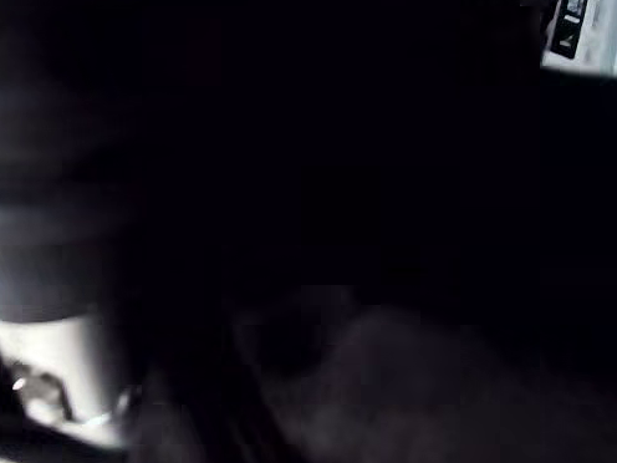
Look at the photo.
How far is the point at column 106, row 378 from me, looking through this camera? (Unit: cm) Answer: 7.0 cm.
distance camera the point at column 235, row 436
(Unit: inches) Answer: 2.5 in.
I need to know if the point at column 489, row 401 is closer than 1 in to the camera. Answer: No.
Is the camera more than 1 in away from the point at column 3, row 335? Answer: Yes.
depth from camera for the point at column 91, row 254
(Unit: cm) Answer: 5.8 cm.
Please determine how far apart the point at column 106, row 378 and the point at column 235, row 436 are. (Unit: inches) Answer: 1.1 in.
